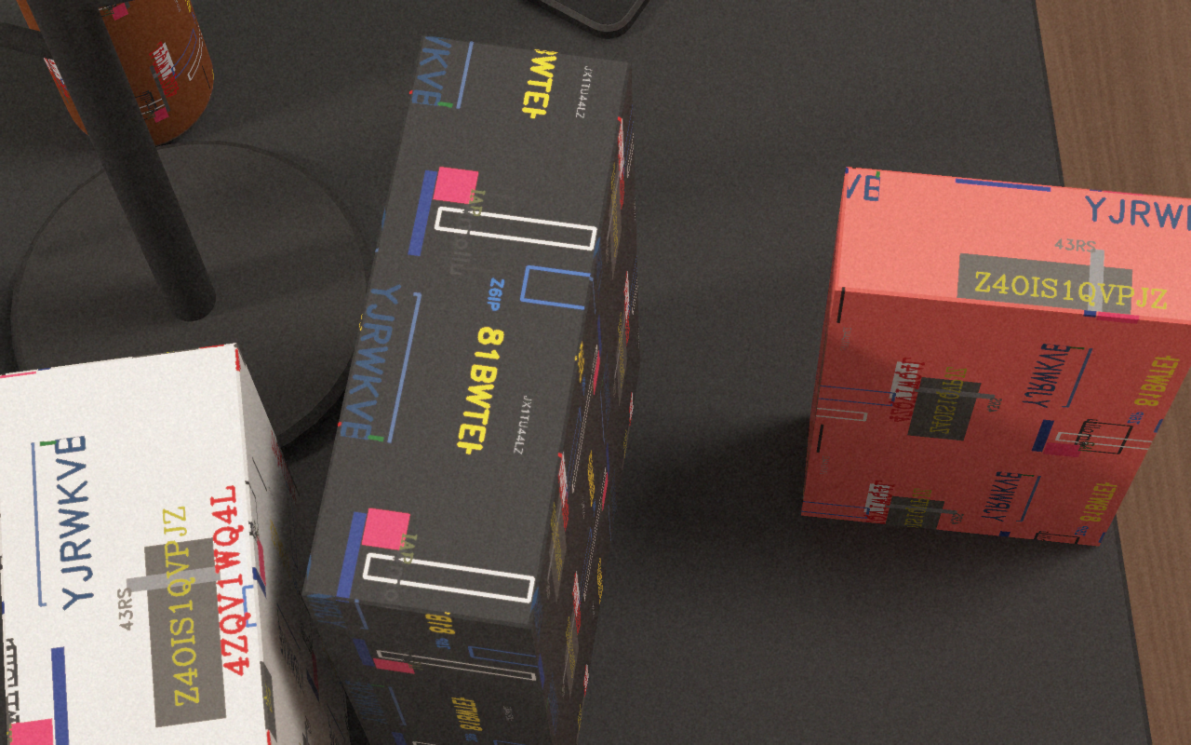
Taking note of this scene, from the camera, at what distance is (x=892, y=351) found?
665 mm

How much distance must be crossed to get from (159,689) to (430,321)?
0.11 m

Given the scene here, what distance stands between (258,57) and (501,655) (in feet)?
1.12

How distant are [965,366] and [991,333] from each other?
0.078ft

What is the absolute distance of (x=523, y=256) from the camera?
61.0 cm

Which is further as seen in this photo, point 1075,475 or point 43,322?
point 43,322

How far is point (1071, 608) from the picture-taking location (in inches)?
30.78

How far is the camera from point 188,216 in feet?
2.72

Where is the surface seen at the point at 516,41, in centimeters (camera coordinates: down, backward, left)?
(-11.8, -86.8, 2.8)

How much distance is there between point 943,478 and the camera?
74.9cm

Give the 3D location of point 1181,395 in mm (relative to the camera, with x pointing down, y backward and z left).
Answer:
(16, -1679, -404)

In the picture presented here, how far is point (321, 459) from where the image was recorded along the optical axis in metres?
0.81

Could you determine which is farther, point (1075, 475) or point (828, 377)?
point (1075, 475)

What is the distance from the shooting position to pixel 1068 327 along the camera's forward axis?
0.64 metres

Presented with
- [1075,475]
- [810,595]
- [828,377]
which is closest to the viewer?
[828,377]

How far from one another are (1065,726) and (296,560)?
9.98 inches

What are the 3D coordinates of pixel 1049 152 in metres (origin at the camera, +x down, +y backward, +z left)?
(-0.076, -0.845, -0.158)

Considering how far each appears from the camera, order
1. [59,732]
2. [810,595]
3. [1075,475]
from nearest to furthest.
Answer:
[59,732]
[1075,475]
[810,595]

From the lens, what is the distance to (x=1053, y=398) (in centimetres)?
68.1

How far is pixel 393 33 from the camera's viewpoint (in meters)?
0.87

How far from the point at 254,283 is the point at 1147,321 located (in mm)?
321

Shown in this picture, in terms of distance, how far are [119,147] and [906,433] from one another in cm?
24.4
